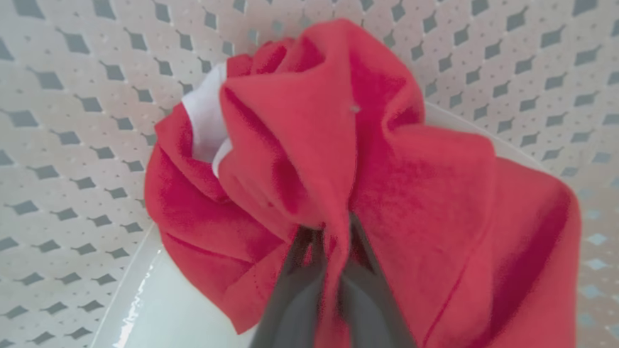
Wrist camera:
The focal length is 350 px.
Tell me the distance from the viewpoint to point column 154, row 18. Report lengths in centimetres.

12.4 cm

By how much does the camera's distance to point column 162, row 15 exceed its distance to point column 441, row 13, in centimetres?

2.2 cm

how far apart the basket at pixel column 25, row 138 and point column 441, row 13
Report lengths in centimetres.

14.0 cm

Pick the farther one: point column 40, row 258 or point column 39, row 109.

Point column 40, row 258

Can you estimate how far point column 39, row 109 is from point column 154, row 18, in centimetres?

4.8 cm

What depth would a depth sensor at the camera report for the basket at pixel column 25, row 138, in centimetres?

11.8 cm

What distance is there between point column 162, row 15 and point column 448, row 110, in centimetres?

11.3 cm

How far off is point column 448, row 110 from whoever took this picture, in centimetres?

13.8 cm

